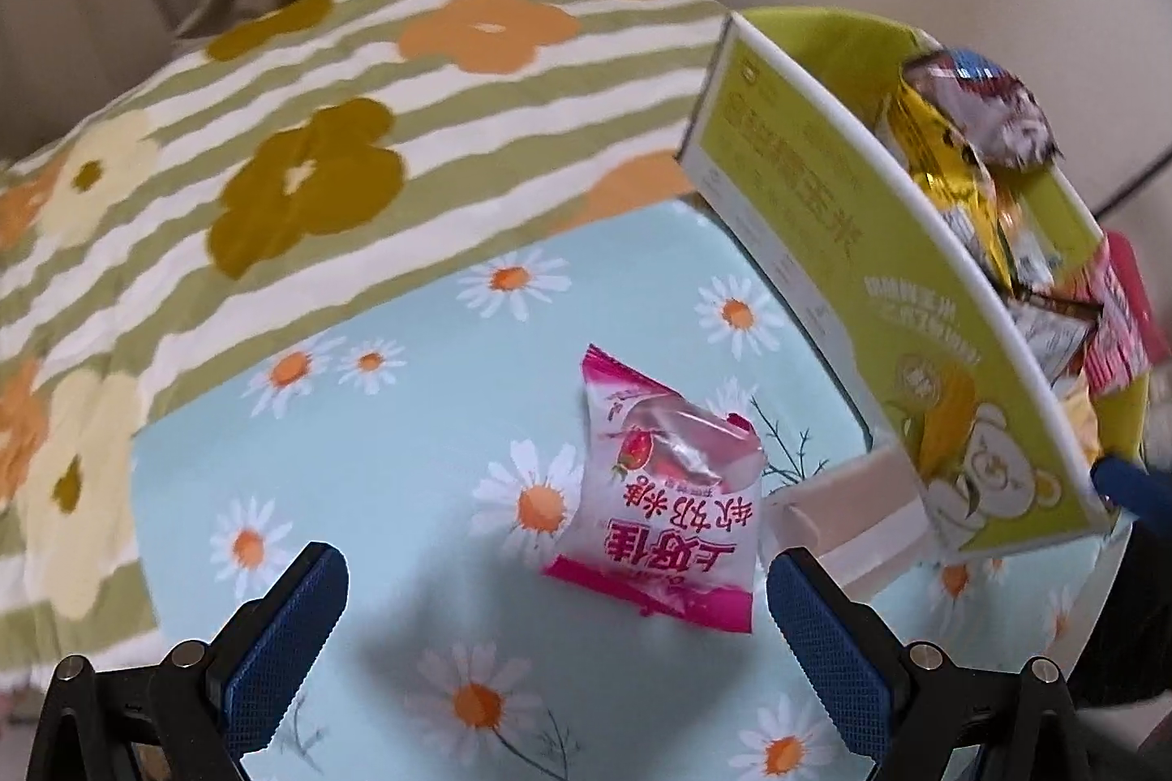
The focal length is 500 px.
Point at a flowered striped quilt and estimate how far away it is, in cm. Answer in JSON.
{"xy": [381, 135], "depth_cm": 54.7}
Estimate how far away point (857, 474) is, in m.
0.224
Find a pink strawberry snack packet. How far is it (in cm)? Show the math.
Position in the image: (661, 534)
Endpoints: (583, 474), (759, 507)
Size in pixels = √((759 − 583)² + (507 − 474)²) = 179 px
Physical size ≈ 7.6 cm
Distance from the camera = focal length × physical size / size in pixels = 500 × 7.6 / 179 = 21.2 cm
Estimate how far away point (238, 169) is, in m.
0.519
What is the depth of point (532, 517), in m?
0.230
